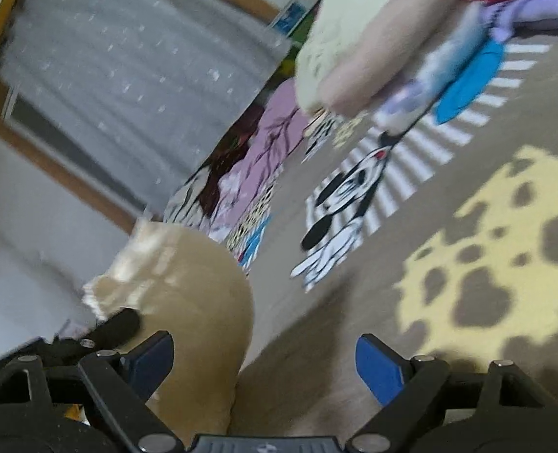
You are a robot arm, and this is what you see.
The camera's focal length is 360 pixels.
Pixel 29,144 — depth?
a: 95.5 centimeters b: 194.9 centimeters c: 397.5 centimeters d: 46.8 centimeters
b
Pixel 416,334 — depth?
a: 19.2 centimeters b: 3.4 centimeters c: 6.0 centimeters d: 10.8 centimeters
a
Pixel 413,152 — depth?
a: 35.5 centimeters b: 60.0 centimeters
a
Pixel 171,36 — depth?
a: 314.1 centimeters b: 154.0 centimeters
b
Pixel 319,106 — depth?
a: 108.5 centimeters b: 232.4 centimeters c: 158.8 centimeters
a
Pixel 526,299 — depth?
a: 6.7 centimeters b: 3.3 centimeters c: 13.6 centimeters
c
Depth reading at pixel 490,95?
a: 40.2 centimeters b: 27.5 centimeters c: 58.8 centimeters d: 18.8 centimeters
b
